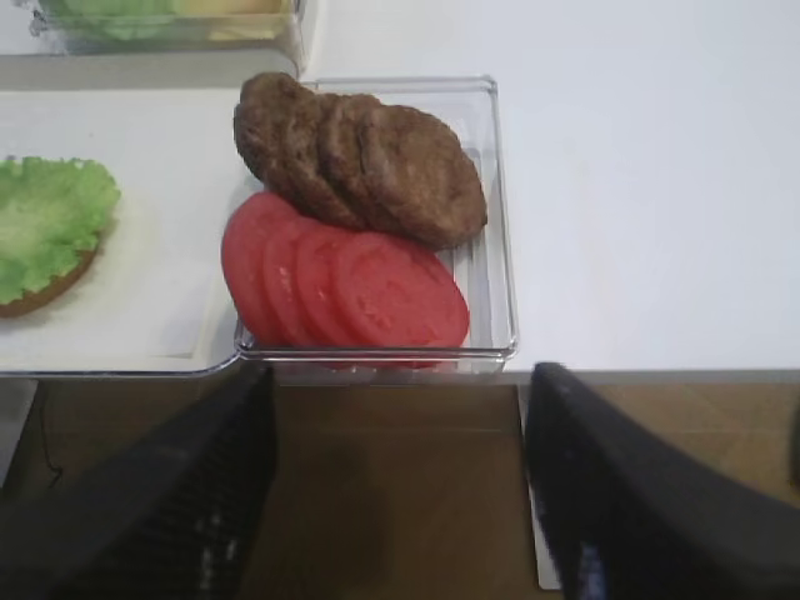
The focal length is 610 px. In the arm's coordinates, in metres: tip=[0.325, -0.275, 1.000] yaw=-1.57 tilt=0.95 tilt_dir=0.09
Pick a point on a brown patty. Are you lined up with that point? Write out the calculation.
Brown patty: pixel (420, 174)
Going straight down, the gripper lands at: (444, 556)
Gap right in the picture ≈ -0.006 m
Gap up in the picture ≈ 0.192 m
Picture right, in the arm's axes = (cos(yaw), sin(yaw)) = (cos(-1.57), sin(-1.57)) = (0.001, -1.000)
Picture up, in the arm's axes = (-sin(yaw), cos(yaw)) = (1.000, 0.001)
Move = gap right × picture right + gap up × picture up = -0.006 × (0.001, -1.000) + 0.192 × (1.000, 0.001) = (0.192, 0.006) m
Target = tip + move = (0.325, -0.275) + (0.192, 0.006) = (0.517, -0.269) m
Length of the move = √(0.192² + 0.006²) = 0.192 m
Lined up (within 0.02 m)? 0.192 ≥ 0.02, so no
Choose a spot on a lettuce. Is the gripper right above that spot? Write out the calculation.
Lettuce: pixel (56, 203)
Going straight down, the gripper lands at: (444, 556)
Gap right in the picture ≈ -0.230 m
Gap up in the picture ≈ 0.197 m
Picture right, in the arm's axes = (cos(yaw), sin(yaw)) = (cos(-1.57), sin(-1.57)) = (0.001, -1.000)
Picture up, in the arm's axes = (-sin(yaw), cos(yaw)) = (1.000, 0.001)
Move = gap right × picture right + gap up × picture up = -0.230 × (0.001, -1.000) + 0.197 × (1.000, 0.001) = (0.197, 0.230) m
Target = tip + move = (0.325, -0.275) + (0.197, 0.230) = (0.522, -0.045) m
Length of the move = √(0.197² + 0.230²) = 0.303 m
Lined up (within 0.02 m)? 0.303 ≥ 0.02, so no
